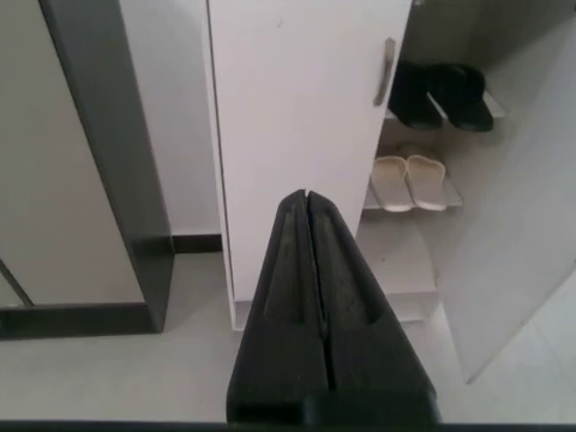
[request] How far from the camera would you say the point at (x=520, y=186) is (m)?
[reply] 0.587
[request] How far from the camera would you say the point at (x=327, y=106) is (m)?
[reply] 0.517
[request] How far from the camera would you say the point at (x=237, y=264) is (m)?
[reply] 0.710
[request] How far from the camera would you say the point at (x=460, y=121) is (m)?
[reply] 0.577
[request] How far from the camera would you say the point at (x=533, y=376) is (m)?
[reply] 0.845
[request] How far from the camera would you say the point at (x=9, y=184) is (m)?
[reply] 0.551
